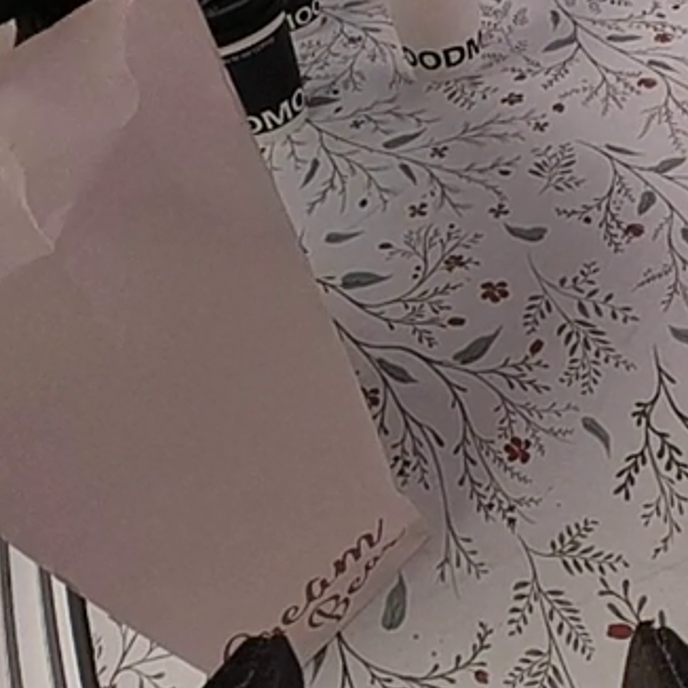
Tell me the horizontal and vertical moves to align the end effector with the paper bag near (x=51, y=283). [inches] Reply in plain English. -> Lining the jaws up with the paper bag requires a translation of 3.3 inches to the left and 1.3 inches up.
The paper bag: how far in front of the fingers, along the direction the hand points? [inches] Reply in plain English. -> Along the tool axis, the paper bag sits beyond the tool tip by 2.5 inches.
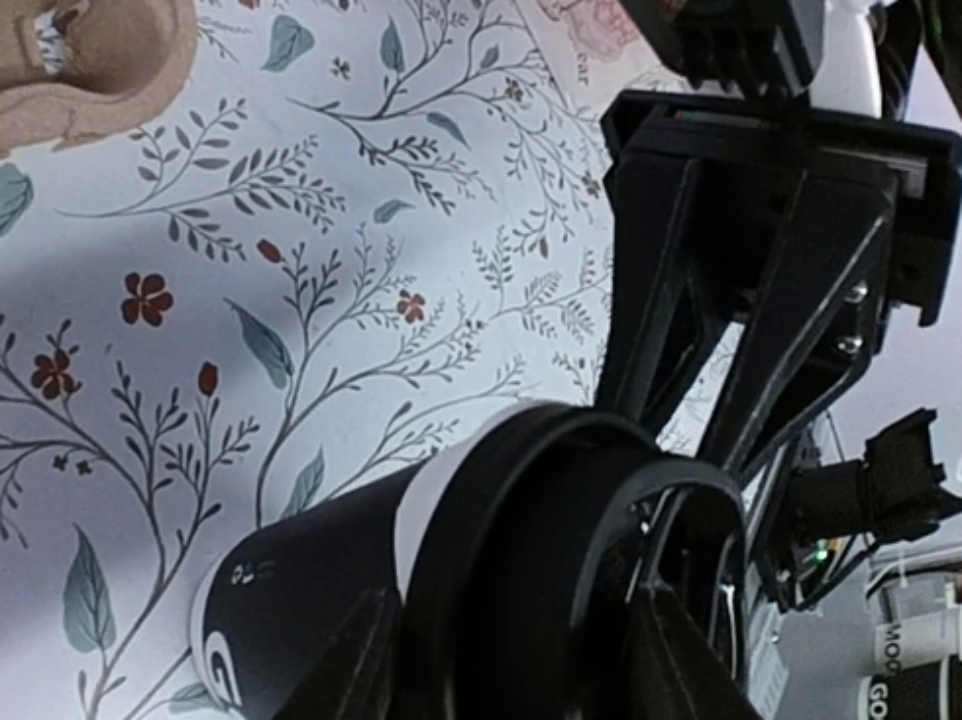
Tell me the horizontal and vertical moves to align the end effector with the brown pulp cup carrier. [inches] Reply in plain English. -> Lining the jaws up with the brown pulp cup carrier requires a translation of 5.7 inches to the left and 3.6 inches up.
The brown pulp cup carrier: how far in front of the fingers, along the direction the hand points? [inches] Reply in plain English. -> Along the tool axis, the brown pulp cup carrier sits beyond the tool tip by 4.6 inches.
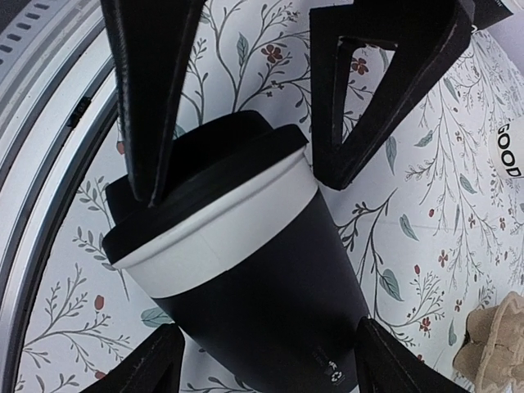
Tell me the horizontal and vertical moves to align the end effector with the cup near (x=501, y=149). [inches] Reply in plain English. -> Lining the jaws up with the cup near (x=501, y=149) requires a translation of 10.7 inches to the right and 1.3 inches up.
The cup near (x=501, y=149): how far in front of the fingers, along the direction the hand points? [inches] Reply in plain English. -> Along the tool axis, the cup near (x=501, y=149) sits beyond the tool tip by 6.8 inches.
